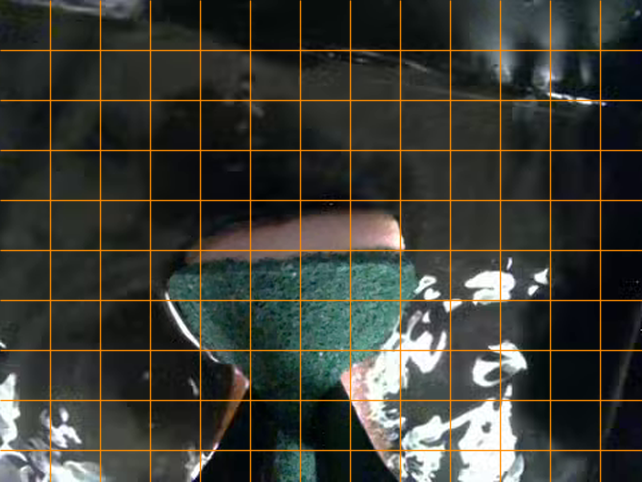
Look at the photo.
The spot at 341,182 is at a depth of four inches.
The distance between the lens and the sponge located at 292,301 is three inches.
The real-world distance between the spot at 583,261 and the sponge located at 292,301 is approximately three inches.
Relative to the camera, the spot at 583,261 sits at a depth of four inches.
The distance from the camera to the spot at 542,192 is four inches.
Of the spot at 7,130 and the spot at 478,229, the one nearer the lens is the spot at 7,130.
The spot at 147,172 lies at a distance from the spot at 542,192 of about four inches.
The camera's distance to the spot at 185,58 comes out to three inches.
